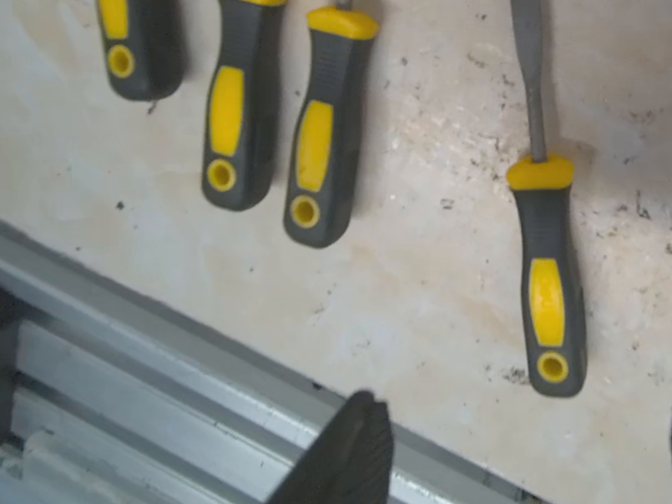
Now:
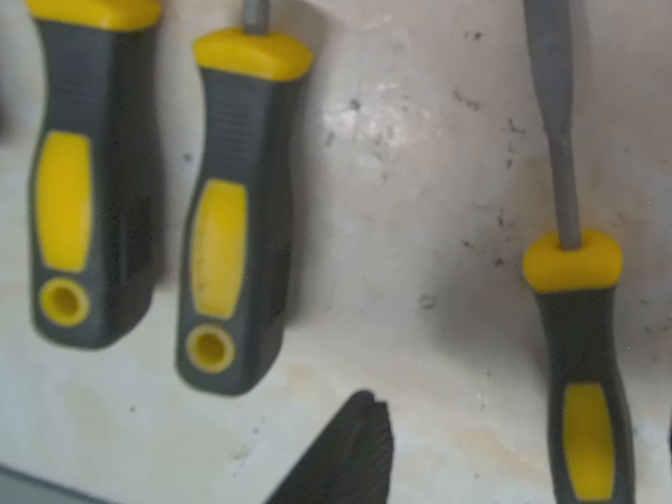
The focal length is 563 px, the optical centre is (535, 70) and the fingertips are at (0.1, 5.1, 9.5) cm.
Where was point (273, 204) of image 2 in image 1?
[349, 120]
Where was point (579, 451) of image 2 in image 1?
[541, 309]
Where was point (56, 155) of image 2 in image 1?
[224, 81]
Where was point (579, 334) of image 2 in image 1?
[540, 222]
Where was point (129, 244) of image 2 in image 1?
[261, 142]
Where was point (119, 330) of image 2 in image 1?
[251, 199]
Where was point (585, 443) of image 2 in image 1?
[544, 303]
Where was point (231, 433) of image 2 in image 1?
[313, 293]
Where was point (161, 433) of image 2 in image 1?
[267, 290]
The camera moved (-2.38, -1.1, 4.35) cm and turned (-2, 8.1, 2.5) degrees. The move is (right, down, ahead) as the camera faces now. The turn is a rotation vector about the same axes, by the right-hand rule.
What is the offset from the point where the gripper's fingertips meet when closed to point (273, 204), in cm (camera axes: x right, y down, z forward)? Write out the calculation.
In image 1: (349, 120)
Lens distortion: small
Without the rotation = (349, 120) rotated by (2, -8.1, -2.5) degrees = (259, 113)
Shift in y = 113 − 204 = -91 px
Pixels from centre = 113 − 70 = 43 px
Depth = (focal length × move down − pixels from centre × move ahead) ÷ shift = (563 × (-1.1) − 43 × 4.35) ÷ (-91) = (-619.3 − 187.05) ÷ (-91) = -806.35 ÷ (-91) = 8.9 cm
Right of the camera = (x − centre x) × depth ÷ focal length = (273 − 535) × 8.9 ÷ 563 = -4.1 cm
Down from the camera = (y − centre y) × depth ÷ focal length = (204 − 70) × 8.9 ÷ 563 = 2.1 cm
From the fingertips = (right, down, depth) − fingertips = (-4.1, 2.1, 8.9) − (0.1, 5.1, 9.5) = (-4.2, -3.0, -0.6) cm
Between the fingers? no
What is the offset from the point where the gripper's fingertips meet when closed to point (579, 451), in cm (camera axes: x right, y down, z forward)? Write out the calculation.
In image 1: (541, 309)
Lens distortion: small
Without the rotation = (541, 309) rotated by (2, -8.1, -2.5) degrees = (471, 289)
Shift in y = 289 − 451 = -162 px
Pixels from centre = 289 − 70 = 219 px
Depth = (focal length × move down − pixels from centre × move ahead) ÷ shift = (563 × (-1.1) − 219 × 4.35) ÷ (-162) = (-619.3 − 952.65) ÷ (-162) = -1571.95 ÷ (-162) = 9.7 cm
Right of the camera ≈ 0.8 cm
Down from the camera ≈ 6.1 cm
From the fingertips = (right, down, depth) − fingertips = (0.8, 6.1, 9.7) − (0.1, 5.1, 9.5) = (0.7, 1.0, 0.2) cm
Between the fingers? maybe
